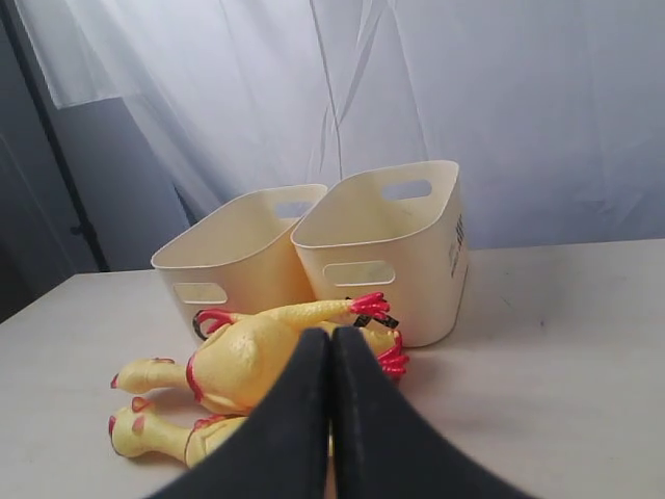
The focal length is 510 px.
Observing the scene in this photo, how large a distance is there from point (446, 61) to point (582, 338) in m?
0.443

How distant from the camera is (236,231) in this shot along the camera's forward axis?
31.59 inches

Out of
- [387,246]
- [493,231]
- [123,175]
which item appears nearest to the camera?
[387,246]

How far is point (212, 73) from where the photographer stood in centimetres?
95.9

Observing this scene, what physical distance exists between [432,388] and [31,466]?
1.472 feet

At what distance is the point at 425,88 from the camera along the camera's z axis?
2.614ft

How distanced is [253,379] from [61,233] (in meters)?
1.519

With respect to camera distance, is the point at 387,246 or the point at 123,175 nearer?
the point at 387,246

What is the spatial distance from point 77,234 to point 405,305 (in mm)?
955

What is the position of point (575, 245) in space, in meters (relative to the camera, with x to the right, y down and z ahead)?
(0.322, 0.024, 0.679)

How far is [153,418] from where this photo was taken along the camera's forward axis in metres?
0.517

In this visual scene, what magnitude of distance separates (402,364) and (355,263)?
0.408 feet

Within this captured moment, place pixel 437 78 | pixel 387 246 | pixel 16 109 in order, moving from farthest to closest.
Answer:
1. pixel 16 109
2. pixel 437 78
3. pixel 387 246

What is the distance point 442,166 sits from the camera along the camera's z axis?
696mm

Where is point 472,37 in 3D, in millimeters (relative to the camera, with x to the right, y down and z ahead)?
(202, -271, 736)

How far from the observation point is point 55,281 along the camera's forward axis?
187.5cm

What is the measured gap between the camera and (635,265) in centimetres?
60.3

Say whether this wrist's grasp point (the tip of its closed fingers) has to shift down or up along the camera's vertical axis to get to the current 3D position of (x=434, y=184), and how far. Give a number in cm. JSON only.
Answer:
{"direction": "up", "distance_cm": 9.4}

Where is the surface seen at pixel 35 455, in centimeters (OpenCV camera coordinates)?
(-33.4, 25.8, 58.4)

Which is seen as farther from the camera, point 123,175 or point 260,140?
point 123,175

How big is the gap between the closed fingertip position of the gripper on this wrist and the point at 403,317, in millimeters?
444

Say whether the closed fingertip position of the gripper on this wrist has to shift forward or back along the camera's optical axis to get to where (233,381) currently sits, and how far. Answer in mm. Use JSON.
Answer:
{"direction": "forward", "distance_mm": 342}

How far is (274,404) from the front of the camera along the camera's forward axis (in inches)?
3.29

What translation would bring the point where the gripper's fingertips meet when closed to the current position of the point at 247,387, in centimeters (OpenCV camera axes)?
(-7.6, 10.9, 33.8)

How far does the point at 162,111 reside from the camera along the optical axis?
1.101m

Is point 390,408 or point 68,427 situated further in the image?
point 68,427

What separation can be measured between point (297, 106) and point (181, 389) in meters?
0.515
